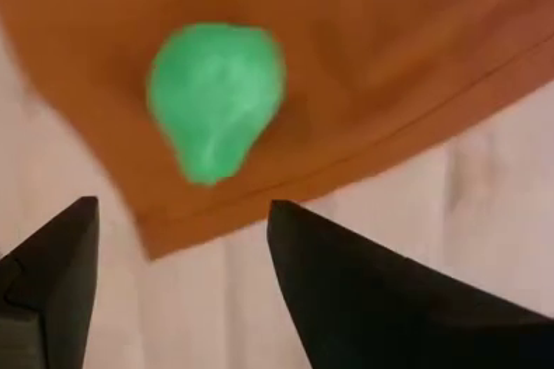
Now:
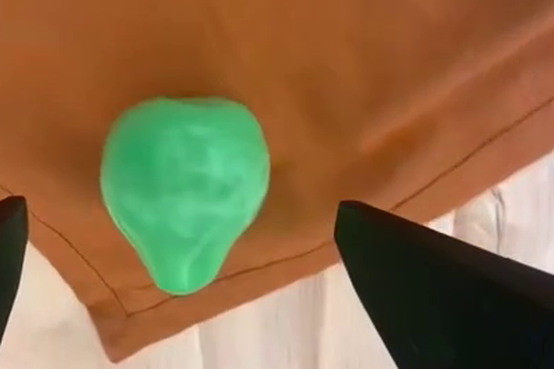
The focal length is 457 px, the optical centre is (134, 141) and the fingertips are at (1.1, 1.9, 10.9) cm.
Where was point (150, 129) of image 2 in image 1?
[190, 41]
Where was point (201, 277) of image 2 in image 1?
[223, 164]
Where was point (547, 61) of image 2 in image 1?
[530, 13]
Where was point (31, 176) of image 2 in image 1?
[96, 92]
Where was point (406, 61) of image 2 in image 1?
[407, 7]
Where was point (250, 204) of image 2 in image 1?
[266, 107]
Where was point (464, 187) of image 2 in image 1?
[460, 118]
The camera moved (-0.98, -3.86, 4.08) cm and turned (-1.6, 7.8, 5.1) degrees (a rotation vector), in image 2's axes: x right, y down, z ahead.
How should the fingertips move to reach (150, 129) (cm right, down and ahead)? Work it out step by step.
Match in image 1: (190, 41)
Lens distortion: small
With the camera's turn undone = (190, 41) rotated by (1.6, -7.8, -5.1) degrees = (118, 26)
Disparity in y = 26 - 129 = -103 px
Pixels from centre = 26 - 141 = -115 px
Depth = (focal length × move down - pixels from centre × move ahead) / disparity = (457 × (-3.86) - (-115) × 4.08) / (-103) = (-1764.02 - (-469.2)) / (-103) = -1294.82 / (-103) = 12.6 cm
Right of the camera = (x - centre x) × depth / focal length = (150 - 134) × 12.6 / 457 = 0.4 cm
Down from the camera = (y - centre y) × depth / focal length = (129 - 141) × 12.6 / 457 = -0.3 cm
From the fingertips = (right, down, depth) - fingertips = (0.4, -0.3, 12.6) - (1.1, 1.9, 10.9) = (-0.7, -2.2, 1.7) cm
Would the fingertips close on that exact spot? no
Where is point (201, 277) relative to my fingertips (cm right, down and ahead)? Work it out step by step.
Match in image 1: (223, 164)
Lens distortion: small
With the camera's turn undone = (223, 164) rotated by (1.6, -7.8, -5.1) degrees = (161, 146)
Disparity in y = 146 - 277 = -131 px
Pixels from centre = 146 - 141 = 5 px
Depth = (focal length × move down - pixels from centre × move ahead) / disparity = (457 × (-3.86) - 5 × 4.08) / (-131) = (-1764.02 - 20.4) / (-131) = -1784.42 / (-131) = 13.6 cm
Right of the camera = (x - centre x) × depth / focal length = (201 - 134) × 13.6 / 457 = 2.0 cm
Down from the camera = (y - centre y) × depth / focal length = (277 - 141) × 13.6 / 457 = 4.0 cm
From the fingertips = (right, down, depth) - fingertips = (2.0, 4.0, 13.6) - (1.1, 1.9, 10.9) = (0.9, 2.1, 2.7) cm
Would the fingertips close on that exact spot? no
